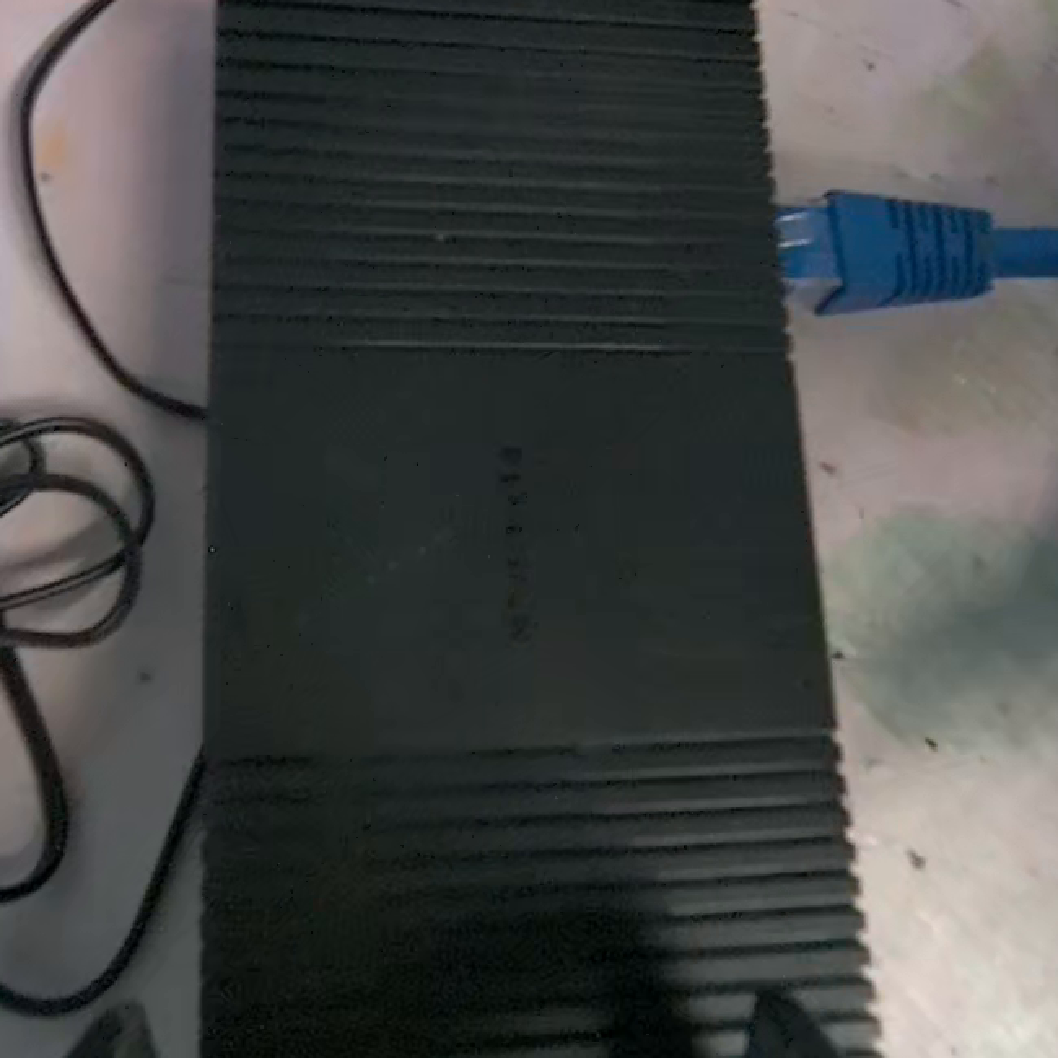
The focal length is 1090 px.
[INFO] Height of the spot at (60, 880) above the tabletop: 0.000 m
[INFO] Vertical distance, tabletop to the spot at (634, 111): 0.028 m
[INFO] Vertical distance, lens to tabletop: 0.139 m
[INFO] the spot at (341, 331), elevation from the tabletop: 0.029 m
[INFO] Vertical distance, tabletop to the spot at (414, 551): 0.028 m
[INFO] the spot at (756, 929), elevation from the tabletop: 0.027 m
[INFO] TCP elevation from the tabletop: 0.035 m
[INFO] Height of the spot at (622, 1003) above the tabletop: 0.027 m
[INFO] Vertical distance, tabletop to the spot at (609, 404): 0.027 m
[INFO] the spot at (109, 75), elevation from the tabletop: 0.000 m
